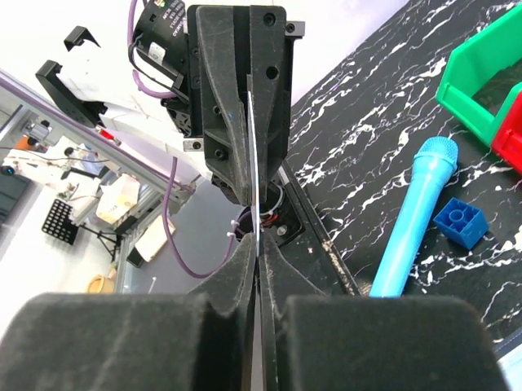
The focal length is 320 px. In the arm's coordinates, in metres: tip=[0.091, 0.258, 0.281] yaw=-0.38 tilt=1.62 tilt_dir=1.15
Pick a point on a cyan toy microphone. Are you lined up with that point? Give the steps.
Cyan toy microphone: pixel (435, 159)
Spot straight below the gripper: (443, 372)
Offset right in the picture ≈ 0.085 m, after correcting for the viewing angle (in raw pixels, the point is left of the landing spot)
Offset up in the picture ≈ 0.204 m
Picture right, in the arm's axes = (cos(yaw), sin(yaw)) = (cos(-0.38), sin(-0.38)) = (0.929, -0.371)
Picture up, in the arm's axes = (-sin(yaw), cos(yaw)) = (0.371, 0.929)
Move = offset right * picture right + offset up * picture up = 0.085 * (0.929, -0.371) + 0.204 * (0.371, 0.929) = (0.155, 0.158) m
Goal = tip + move = (0.091, 0.258) + (0.155, 0.158) = (0.246, 0.416) m
Distance to move = sqrt(0.155^2 + 0.158^2) = 0.221 m
Lined up (within 0.02 m)? 0.221 >= 0.02, so no
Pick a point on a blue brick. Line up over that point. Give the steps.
Blue brick: pixel (461, 220)
Spot straight below the gripper: (443, 372)
Offset right in the picture ≈ 0.077 m
Offset up in the picture ≈ 0.118 m
Picture right, in the arm's axes = (cos(yaw), sin(yaw)) = (cos(-0.38), sin(-0.38)) = (0.929, -0.371)
Picture up, in the arm's axes = (-sin(yaw), cos(yaw)) = (0.371, 0.929)
Move = offset right * picture right + offset up * picture up = 0.077 * (0.929, -0.371) + 0.118 * (0.371, 0.929) = (0.115, 0.081) m
Goal = tip + move = (0.091, 0.258) + (0.115, 0.081) = (0.206, 0.339) m
Distance to move = sqrt(0.115^2 + 0.081^2) = 0.141 m
Already lined up (within 0.02 m)? 0.141 >= 0.02, so no
